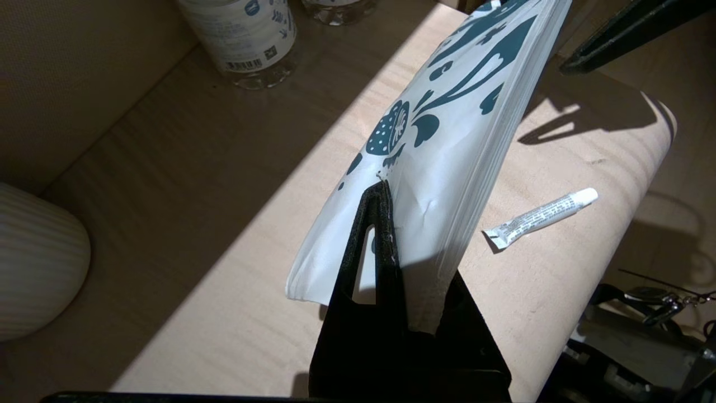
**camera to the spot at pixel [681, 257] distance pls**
958 mm or so.

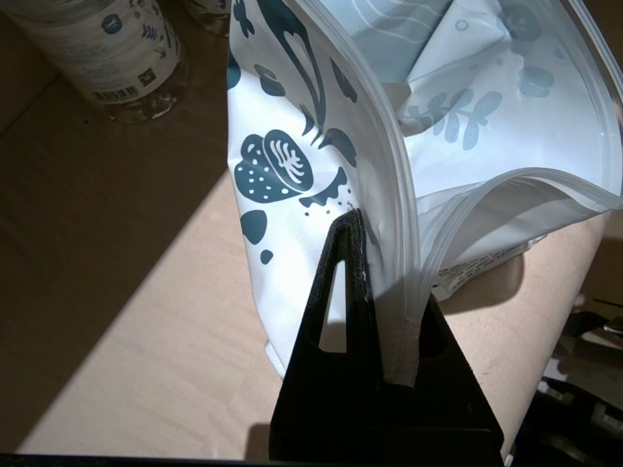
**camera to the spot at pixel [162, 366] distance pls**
218 mm or so.

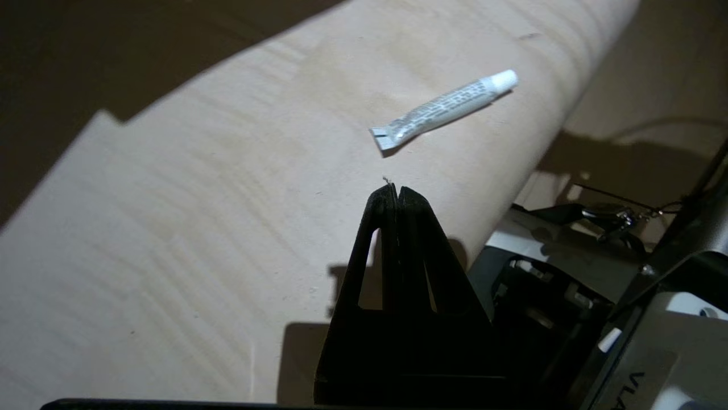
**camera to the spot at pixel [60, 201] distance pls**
190 mm or so.

